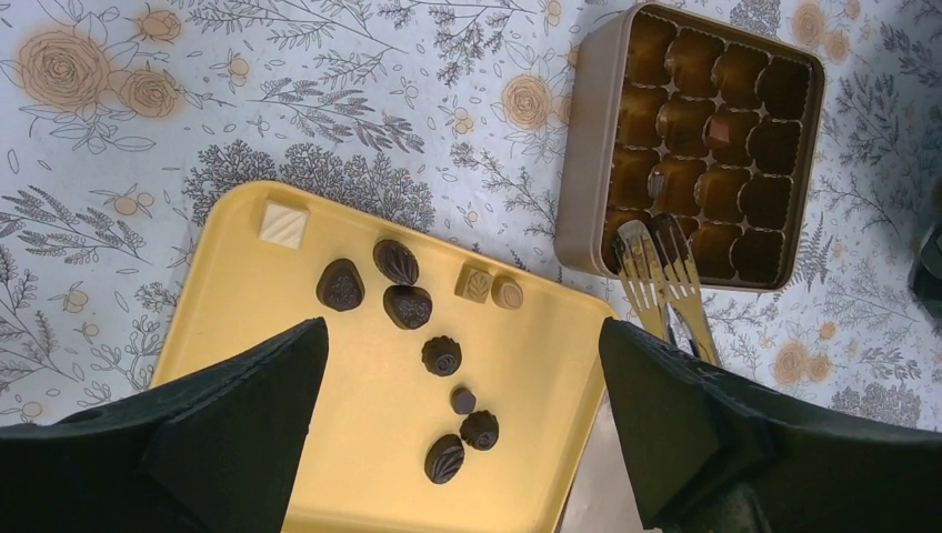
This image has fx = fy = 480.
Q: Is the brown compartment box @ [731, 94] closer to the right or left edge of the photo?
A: right
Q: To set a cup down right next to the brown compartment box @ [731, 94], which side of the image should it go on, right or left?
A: right
